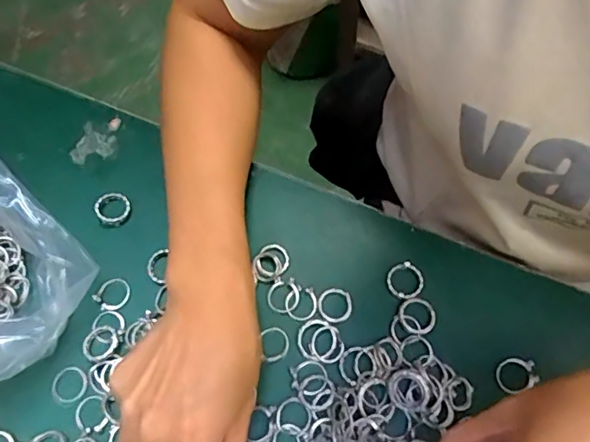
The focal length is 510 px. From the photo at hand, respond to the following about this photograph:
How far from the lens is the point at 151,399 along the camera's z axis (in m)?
0.259

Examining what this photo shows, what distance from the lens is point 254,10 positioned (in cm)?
29.6

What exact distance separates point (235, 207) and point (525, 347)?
204mm

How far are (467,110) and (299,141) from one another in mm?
944

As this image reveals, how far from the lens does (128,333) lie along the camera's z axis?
338 mm

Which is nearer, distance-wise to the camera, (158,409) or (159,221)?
(158,409)

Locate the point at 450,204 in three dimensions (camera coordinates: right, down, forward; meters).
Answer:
(0.116, -0.013, 0.382)

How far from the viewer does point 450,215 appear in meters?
0.386

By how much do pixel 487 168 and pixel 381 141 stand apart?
0.768 ft

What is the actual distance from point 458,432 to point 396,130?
273mm

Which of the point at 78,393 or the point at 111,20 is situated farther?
the point at 111,20

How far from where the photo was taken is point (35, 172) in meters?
0.377

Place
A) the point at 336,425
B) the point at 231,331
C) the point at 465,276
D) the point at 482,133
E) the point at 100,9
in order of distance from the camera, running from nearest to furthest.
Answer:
the point at 482,133 < the point at 231,331 < the point at 336,425 < the point at 465,276 < the point at 100,9

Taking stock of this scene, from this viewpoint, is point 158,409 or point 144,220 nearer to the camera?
point 158,409

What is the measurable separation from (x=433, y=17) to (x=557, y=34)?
0.172ft

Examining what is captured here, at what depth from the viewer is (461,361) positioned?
327mm

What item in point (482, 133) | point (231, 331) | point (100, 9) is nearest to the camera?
point (482, 133)

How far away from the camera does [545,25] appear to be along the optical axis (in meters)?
0.206

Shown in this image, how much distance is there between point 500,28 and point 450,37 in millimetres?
22

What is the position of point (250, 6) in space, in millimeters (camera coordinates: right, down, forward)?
(-25, -123, 294)

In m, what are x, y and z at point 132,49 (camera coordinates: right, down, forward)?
(-0.428, -0.450, 1.347)

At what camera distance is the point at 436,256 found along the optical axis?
348 mm

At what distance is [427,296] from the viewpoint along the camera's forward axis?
1.113 ft
